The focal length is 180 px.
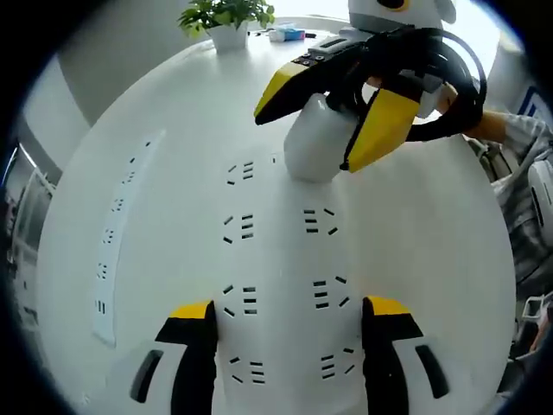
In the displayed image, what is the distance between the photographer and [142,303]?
0.11 m

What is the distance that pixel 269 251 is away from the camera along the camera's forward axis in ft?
0.36

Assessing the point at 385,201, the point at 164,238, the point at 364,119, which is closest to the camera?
the point at 364,119

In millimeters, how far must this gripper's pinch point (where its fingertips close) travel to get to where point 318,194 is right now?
72

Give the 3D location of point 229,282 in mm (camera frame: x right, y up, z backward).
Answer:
(-35, -41, -105)

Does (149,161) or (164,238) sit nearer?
(164,238)

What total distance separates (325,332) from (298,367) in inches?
1.08

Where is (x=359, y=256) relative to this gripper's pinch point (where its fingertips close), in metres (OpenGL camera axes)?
(0.063, 0.018, -0.014)

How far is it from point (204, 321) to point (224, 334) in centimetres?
2.4

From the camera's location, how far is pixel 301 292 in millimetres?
99

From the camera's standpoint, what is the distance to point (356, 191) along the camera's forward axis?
6.46 inches

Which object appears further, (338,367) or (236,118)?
(236,118)

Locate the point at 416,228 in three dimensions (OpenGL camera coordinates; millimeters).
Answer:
(131, -12, -148)

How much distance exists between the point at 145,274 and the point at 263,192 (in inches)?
5.07

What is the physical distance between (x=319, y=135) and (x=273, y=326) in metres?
0.11

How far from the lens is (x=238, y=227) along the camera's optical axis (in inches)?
4.76

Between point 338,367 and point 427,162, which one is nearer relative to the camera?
point 338,367

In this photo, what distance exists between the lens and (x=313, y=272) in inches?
4.15

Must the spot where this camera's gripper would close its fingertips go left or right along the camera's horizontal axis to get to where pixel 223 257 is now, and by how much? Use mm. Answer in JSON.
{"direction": "left", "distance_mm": 39}

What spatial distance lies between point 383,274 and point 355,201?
0.07 meters

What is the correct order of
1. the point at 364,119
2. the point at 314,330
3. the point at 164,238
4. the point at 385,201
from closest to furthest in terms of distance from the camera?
1. the point at 364,119
2. the point at 314,330
3. the point at 164,238
4. the point at 385,201

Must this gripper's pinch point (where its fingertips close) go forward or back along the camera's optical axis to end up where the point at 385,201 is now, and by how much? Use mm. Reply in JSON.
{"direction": "forward", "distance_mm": 36}

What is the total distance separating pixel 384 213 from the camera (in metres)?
0.15

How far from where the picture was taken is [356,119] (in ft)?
0.28

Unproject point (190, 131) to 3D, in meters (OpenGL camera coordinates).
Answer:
(-0.123, 0.111, -0.197)

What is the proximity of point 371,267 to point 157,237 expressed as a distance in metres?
0.19

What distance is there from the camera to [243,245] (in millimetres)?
114
